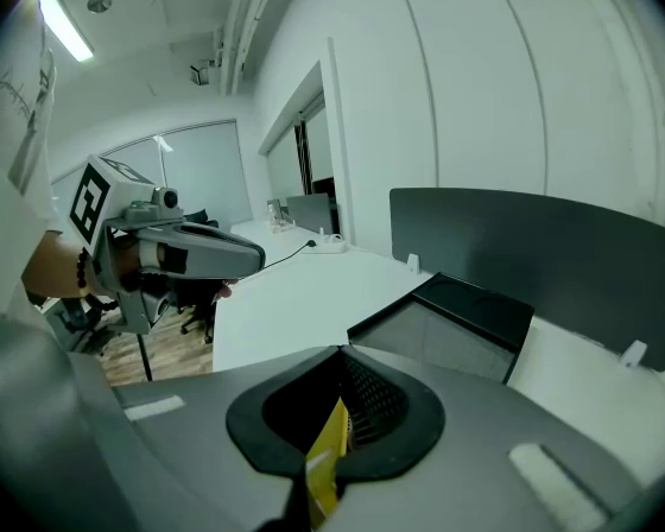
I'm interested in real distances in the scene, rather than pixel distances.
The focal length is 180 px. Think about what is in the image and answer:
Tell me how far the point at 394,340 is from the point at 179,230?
0.958 ft

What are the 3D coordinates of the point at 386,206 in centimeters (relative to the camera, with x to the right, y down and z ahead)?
(22.1, -24.6, 69.2)

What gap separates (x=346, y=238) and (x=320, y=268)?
0.378 metres

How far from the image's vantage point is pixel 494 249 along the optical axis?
29.8 centimetres

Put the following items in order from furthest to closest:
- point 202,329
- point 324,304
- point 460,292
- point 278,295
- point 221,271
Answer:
point 202,329 → point 278,295 → point 324,304 → point 460,292 → point 221,271

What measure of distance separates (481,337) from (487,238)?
22.3 centimetres

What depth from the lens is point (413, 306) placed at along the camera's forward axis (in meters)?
0.300

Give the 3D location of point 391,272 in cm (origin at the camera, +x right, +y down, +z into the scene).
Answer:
(18.6, 2.1, 55.0)

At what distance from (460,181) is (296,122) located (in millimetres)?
1634

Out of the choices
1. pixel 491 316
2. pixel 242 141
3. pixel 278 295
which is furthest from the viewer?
pixel 242 141

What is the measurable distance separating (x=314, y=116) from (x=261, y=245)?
112.3 cm

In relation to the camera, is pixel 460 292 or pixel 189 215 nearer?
pixel 460 292

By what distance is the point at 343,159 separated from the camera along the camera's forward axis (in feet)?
2.601

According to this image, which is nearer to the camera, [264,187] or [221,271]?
[221,271]

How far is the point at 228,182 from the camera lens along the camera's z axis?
2.385 metres

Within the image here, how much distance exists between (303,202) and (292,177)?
0.891m

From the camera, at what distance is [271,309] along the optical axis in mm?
462

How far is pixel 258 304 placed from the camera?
490 millimetres

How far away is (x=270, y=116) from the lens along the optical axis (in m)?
1.582

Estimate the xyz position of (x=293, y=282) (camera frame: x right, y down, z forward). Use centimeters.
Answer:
(-12.7, 5.3, 58.6)

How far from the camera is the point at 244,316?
1.464ft

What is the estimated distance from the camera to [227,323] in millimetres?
424

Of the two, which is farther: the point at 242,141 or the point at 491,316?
the point at 242,141
